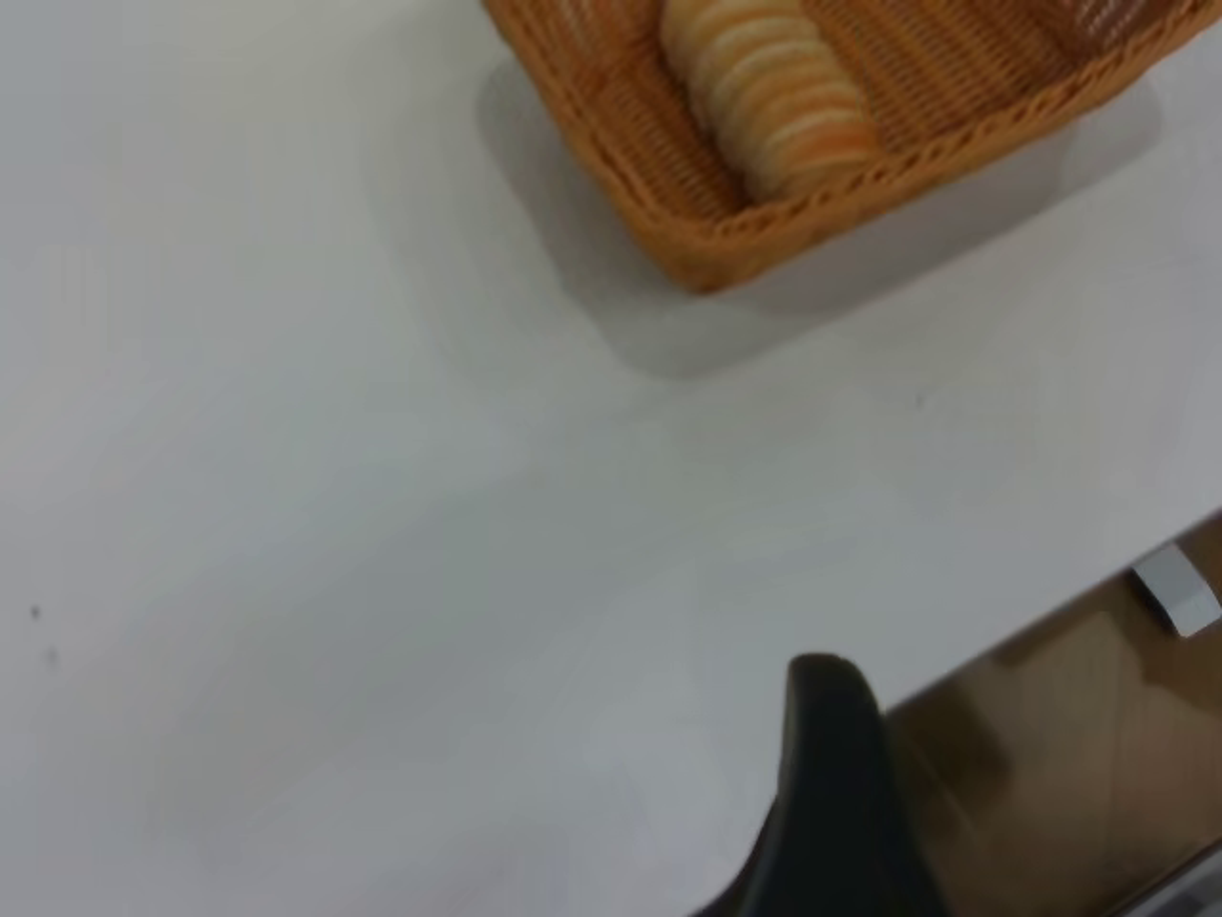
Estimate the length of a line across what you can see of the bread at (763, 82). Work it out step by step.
Actual size ≈ 6.5 cm
Endpoints: (697, 117), (829, 49)
Size in the image = √((829 − 697)² + (117 − 49)²) = 148 px
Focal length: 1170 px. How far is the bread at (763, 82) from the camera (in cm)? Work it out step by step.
Distance from the camera = focal length × actual size ÷ size in the image = 1170 × 6.5 ÷ 148 = 51.4 cm
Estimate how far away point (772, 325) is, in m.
0.516
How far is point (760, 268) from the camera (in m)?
0.504
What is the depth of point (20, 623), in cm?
45.5
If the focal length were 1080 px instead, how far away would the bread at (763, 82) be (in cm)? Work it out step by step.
Distance from the camera = focal length × actual size ÷ size in the image = 1080 × 6.5 ÷ 148 = 47.4 cm
